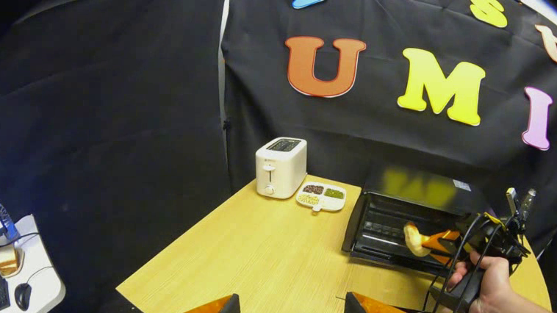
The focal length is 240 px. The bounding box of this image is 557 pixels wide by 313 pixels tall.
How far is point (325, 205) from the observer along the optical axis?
63.3 centimetres

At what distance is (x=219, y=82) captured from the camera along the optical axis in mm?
902

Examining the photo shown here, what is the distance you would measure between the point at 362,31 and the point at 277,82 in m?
0.401

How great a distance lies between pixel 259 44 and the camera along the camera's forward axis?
85.3 cm

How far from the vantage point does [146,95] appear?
69.3cm

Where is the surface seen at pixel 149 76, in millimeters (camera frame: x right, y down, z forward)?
(-436, -330, 676)

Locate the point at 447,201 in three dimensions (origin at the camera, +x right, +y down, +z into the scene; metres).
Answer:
(0.327, 0.084, 0.364)

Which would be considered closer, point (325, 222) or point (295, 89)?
point (325, 222)

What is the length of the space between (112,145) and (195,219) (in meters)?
0.542

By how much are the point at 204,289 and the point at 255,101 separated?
2.540 feet

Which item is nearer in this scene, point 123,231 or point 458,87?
point 458,87

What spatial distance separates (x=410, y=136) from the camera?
74.3 cm

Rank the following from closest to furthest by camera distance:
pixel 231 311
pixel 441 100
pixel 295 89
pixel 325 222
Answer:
pixel 231 311 → pixel 325 222 → pixel 441 100 → pixel 295 89

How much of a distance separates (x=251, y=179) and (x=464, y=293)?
960 millimetres

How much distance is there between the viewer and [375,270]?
16.08 inches

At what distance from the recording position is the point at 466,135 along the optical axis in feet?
2.104

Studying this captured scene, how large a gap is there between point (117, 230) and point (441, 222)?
3.320ft

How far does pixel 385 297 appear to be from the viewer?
33.5cm

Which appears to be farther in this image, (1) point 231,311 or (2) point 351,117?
(2) point 351,117

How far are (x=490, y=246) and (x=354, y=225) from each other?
273 mm

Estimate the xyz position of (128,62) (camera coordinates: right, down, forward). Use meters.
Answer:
(-0.487, -0.376, 0.594)

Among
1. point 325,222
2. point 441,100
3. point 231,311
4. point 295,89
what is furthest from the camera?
point 295,89

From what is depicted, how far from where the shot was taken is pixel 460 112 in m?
0.638
